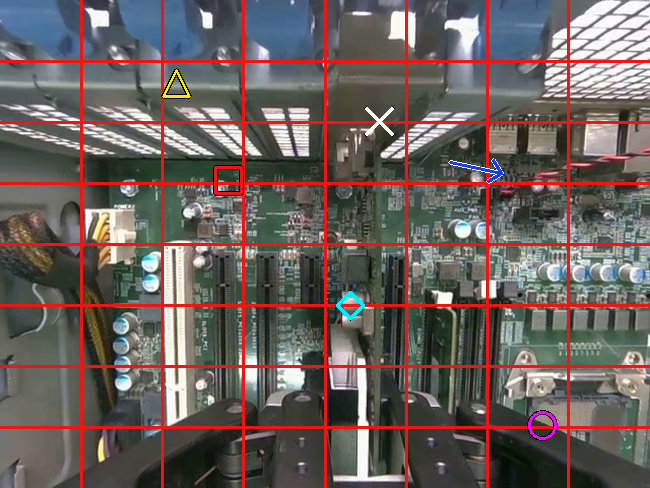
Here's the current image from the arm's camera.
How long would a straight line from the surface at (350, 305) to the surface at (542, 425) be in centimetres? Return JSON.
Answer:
{"result_cm": 6.2}
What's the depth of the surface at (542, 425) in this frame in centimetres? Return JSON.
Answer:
{"result_cm": 9.6}
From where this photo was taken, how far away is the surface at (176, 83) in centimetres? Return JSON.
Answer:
{"result_cm": 8.0}
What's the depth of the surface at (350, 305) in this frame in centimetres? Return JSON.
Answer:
{"result_cm": 13.2}
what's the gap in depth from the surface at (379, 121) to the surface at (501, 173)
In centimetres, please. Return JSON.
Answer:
{"result_cm": 7.9}
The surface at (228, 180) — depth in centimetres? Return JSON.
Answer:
{"result_cm": 18.7}
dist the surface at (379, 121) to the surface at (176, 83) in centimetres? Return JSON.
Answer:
{"result_cm": 5.5}
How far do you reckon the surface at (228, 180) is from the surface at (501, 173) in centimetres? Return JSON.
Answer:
{"result_cm": 12.9}
